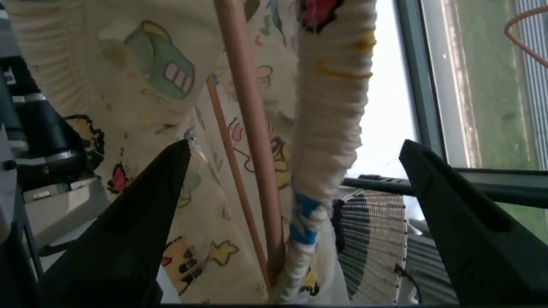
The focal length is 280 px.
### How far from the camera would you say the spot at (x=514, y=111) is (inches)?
It's roughly 43.1 inches from the lens.

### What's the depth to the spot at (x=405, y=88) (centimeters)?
Looks like 136.2 centimeters.

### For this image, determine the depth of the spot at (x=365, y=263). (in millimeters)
Around 910 millimeters.

